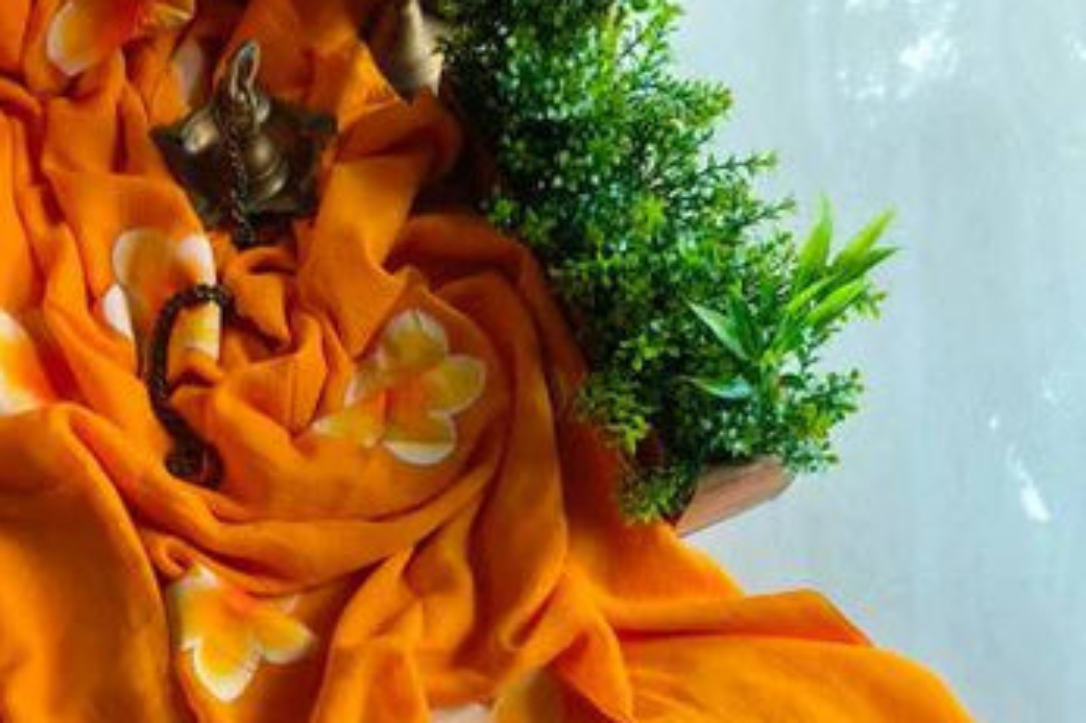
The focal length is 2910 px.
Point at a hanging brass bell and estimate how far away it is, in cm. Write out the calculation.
Location: (248, 151)
Opposite edges: (230, 54), (264, 226)
Apparent size = √((264 - 230)² + (226 - 54)²) = 175 px
Real size ≈ 7.6 cm
Depth = focal length × real size / apparent size = 2910 × 7.6 / 175 = 126.4 cm
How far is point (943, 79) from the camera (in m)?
1.428
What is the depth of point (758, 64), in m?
1.423
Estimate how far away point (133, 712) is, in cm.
115.5
